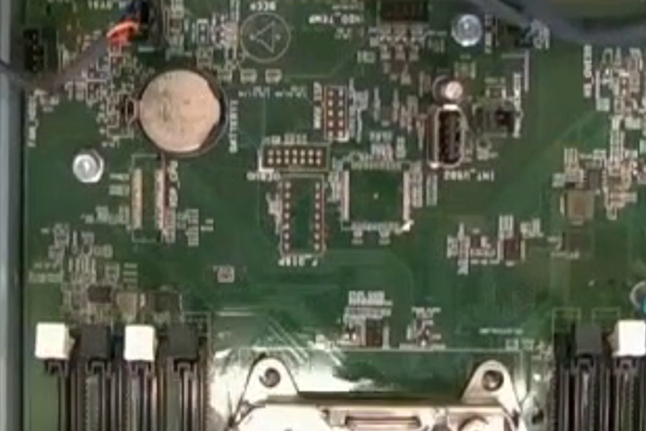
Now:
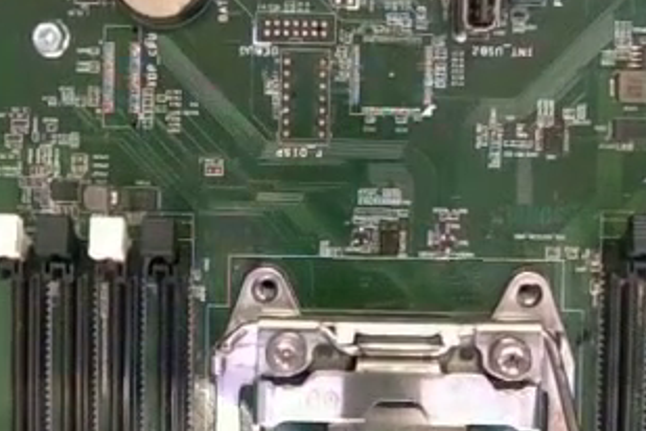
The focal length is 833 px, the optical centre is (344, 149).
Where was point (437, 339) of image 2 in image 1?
[415, 420]
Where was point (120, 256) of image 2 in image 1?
[150, 357]
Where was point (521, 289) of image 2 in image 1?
[486, 375]
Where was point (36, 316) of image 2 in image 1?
[77, 406]
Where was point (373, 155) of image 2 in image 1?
[360, 263]
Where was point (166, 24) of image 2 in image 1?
[185, 155]
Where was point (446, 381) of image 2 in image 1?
out of view
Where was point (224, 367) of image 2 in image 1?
out of view
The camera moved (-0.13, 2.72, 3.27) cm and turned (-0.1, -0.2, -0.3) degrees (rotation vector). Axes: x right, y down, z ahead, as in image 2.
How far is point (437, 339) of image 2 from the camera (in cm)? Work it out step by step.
Match in image 1: (415, 420)
Lens distortion: small
Without the rotation = (415, 420) rotated by (0.1, 0.2, 0.3) degrees = (416, 419)
Parallax in y = 419 − 339 = 80 px
Pixels from centre = 419 − 149 = 270 px
Depth = (focal length × move down − pixels from centre × move ahead) / parallax = (833 × 2.72 − 270 × 3.27) / 80 = (2265.76 − 882.9) / 80 = 1382.86 / 80 = 17.3 cm
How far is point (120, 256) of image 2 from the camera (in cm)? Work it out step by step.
Match in image 1: (150, 357)
Lens distortion: small
Without the rotation = (150, 357) rotated by (0.1, 0.2, 0.3) degrees = (152, 354)
Parallax in y = 354 − 256 = 98 px
Pixels from centre = 354 − 149 = 205 px
Depth = (focal length × move down − pixels from centre × move ahead) / parallax = (833 × 2.72 − 205 × 3.27) / 98 = (2265.76 − 670.35) / 98 = 1595.41 / 98 = 16.3 cm
